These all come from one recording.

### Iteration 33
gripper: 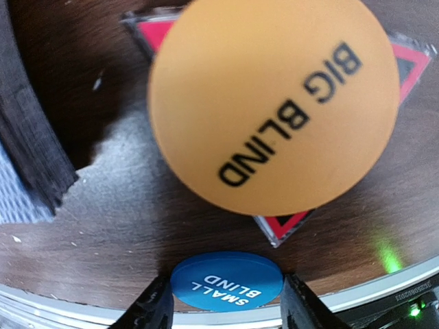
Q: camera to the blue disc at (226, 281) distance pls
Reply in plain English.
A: The blue disc at (226, 281) has a depth from the camera of 8.3 centimeters.
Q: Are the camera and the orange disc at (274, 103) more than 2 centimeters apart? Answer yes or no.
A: yes
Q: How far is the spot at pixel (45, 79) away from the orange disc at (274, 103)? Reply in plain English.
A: The spot at pixel (45, 79) and the orange disc at (274, 103) are 5.7 centimeters apart.

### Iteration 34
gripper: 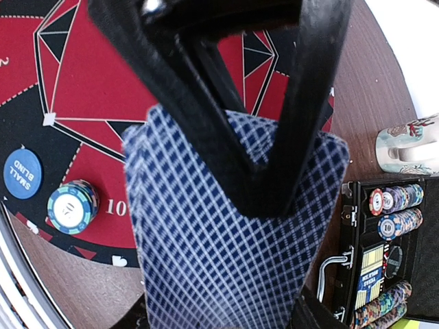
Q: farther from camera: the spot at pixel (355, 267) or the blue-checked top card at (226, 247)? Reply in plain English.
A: Given the spot at pixel (355, 267) and the blue-checked top card at (226, 247), the farther one from the lens is the spot at pixel (355, 267).
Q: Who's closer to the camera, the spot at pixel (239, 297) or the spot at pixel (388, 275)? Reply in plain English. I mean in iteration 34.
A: Depth-wise, of the spot at pixel (239, 297) and the spot at pixel (388, 275), the nearer is the spot at pixel (239, 297).

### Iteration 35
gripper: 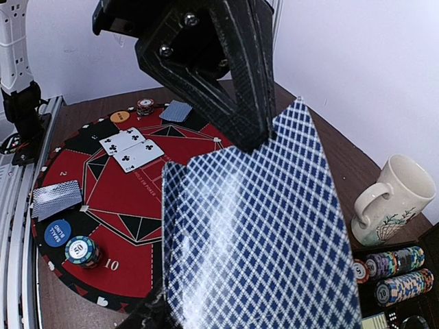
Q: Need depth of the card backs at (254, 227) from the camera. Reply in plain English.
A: The card backs at (254, 227) are at a depth of 7.5 centimeters.
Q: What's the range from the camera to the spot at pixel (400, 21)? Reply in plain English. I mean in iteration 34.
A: Measured from the camera, the spot at pixel (400, 21) is 33.7 centimeters away.
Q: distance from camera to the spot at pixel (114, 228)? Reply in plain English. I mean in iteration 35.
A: The image puts the spot at pixel (114, 228) at a depth of 30.5 centimeters.
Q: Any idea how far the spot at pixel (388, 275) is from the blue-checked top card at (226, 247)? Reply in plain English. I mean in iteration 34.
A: The spot at pixel (388, 275) and the blue-checked top card at (226, 247) sit about 41.7 centimeters from each other.
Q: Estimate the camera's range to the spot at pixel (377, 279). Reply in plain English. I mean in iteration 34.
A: Along the camera's viewing axis, the spot at pixel (377, 279) is 27.5 centimeters out.
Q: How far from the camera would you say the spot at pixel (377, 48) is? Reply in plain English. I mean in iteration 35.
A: Looking through the camera, the spot at pixel (377, 48) is about 41.6 centimeters away.
